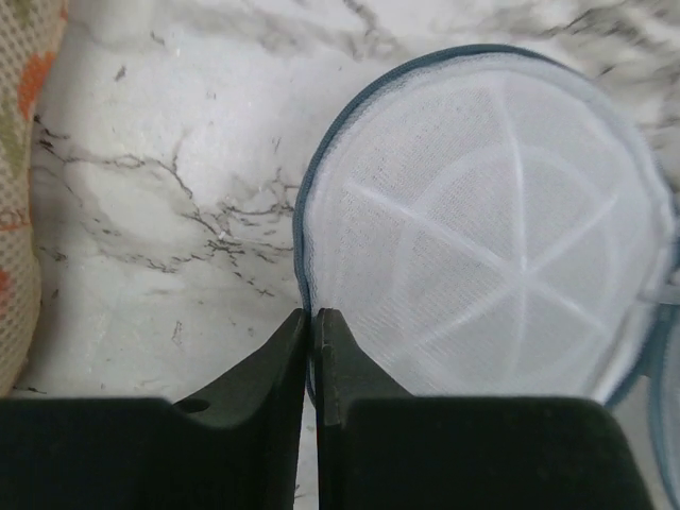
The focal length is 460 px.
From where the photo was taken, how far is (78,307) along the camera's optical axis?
18.1 centimetres

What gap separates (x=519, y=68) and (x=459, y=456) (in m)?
0.175

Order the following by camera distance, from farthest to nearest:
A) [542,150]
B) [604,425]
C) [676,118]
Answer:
[676,118] → [542,150] → [604,425]

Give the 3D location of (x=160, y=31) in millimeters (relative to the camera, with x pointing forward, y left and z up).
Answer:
(178, 70, 87)

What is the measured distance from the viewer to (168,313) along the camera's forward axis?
0.187 metres

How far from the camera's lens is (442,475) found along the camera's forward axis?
31 mm

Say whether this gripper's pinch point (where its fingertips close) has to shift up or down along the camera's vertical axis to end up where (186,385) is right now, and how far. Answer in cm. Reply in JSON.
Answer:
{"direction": "down", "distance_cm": 3.4}

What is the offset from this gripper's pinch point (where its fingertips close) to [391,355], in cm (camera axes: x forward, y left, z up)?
(2.0, -2.8, -1.7)

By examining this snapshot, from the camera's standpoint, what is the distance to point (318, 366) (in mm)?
94

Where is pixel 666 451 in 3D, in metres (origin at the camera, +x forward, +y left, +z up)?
(0.175, -0.126, -0.075)

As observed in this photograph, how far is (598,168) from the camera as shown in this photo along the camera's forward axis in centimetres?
18.1

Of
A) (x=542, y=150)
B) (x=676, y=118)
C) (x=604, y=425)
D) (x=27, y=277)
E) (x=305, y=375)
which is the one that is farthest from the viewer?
(x=676, y=118)

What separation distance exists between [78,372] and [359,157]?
14.1cm

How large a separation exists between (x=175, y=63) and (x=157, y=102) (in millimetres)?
17

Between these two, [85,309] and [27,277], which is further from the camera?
[85,309]

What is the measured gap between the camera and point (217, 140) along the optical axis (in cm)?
18.4

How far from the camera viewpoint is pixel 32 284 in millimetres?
158

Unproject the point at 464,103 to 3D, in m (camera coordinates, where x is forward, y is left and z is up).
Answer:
(0.170, -0.046, 0.056)

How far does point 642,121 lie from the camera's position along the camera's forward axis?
0.213 meters

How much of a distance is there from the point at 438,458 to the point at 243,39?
18.7 centimetres

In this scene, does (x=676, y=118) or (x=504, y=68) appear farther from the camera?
(x=676, y=118)

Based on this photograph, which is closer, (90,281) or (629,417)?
(90,281)

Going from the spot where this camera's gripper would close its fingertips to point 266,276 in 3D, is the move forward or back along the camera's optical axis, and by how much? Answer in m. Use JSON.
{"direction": "forward", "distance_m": 0.043}

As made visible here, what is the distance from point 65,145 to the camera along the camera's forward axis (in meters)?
0.176

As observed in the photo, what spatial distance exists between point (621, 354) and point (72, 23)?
0.252 meters

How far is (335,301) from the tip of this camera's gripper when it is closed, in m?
0.017

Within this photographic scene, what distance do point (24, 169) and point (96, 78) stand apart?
0.158ft
